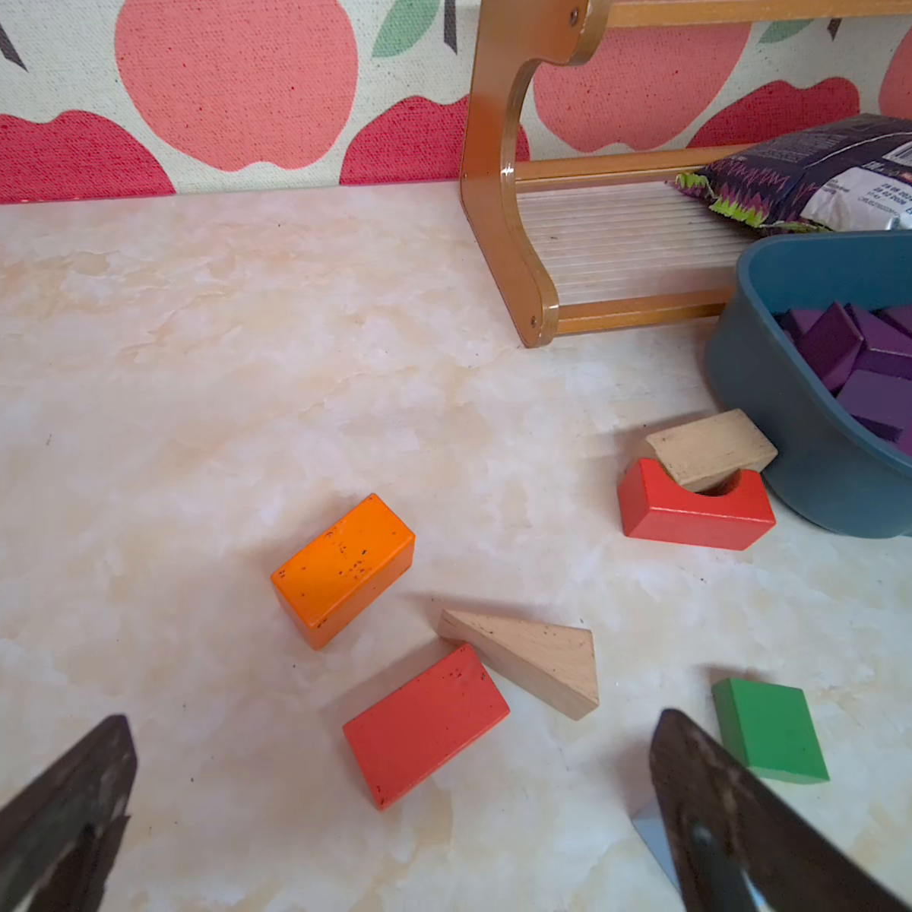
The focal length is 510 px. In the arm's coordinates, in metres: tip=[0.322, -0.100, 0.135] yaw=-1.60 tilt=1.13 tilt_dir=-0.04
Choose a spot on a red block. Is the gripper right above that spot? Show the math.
Red block: pixel (423, 721)
Spot straight below the gripper: (381, 797)
Error right in the image ≈ 0.016 m
Error up in the image ≈ 0.023 m
Image right, in the arm's axes = (cos(yaw), sin(yaw)) = (cos(-1.60), sin(-1.60)) = (-0.029, -1.000)
Image up, in the arm's axes = (-sin(yaw), cos(yaw)) = (1.000, -0.029)
Move = error right × image right + error up × image up = 0.016 × (-0.029, -1.000) + 0.023 × (1.000, -0.029) = (0.023, -0.017) m
Goal = tip + move = (0.322, -0.100) + (0.023, -0.017) = (0.345, -0.117) m
Distance to move = √(0.023² + (-0.017)²) = 0.029 m
Lined up (within 0.02 m)? 0.029 ≥ 0.02, so no
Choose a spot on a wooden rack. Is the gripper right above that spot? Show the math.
Wooden rack: pixel (489, 197)
Spot straight below the gripper: (381, 797)
Error right in the image ≈ 0.077 m
Error up in the image ≈ 0.338 m
Image right, in the arm's axes = (cos(yaw), sin(yaw)) = (cos(-1.60), sin(-1.60)) = (-0.029, -1.000)
Image up, in the arm's axes = (-sin(yaw), cos(yaw)) = (1.000, -0.029)
Move = error right × image right + error up × image up = 0.077 × (-0.029, -1.000) + 0.338 × (1.000, -0.029) = (0.336, -0.087) m
Goal = tip + move = (0.322, -0.100) + (0.336, -0.087) = (0.658, -0.187) m
Distance to move = √(0.336² + (-0.087)²) = 0.347 m
Lined up (within 0.02 m)? 0.347 ≥ 0.02, so no
